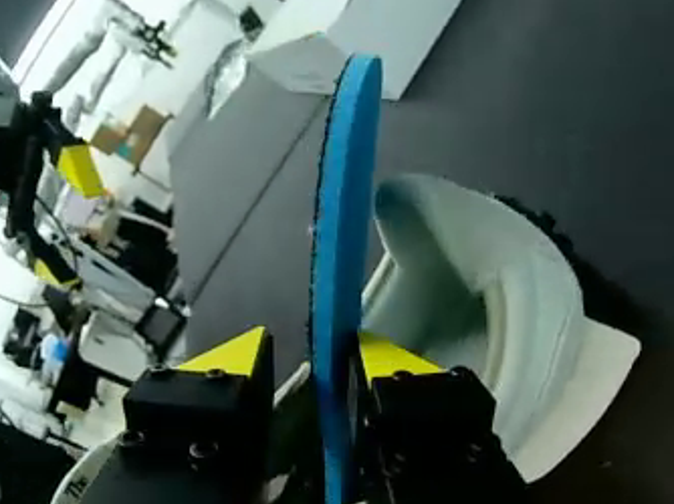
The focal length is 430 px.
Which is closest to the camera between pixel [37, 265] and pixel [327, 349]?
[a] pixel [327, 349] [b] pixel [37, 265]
[a]
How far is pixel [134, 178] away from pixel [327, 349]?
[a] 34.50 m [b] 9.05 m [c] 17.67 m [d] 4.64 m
[d]
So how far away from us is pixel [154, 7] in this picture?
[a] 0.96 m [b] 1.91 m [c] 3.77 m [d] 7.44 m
[c]
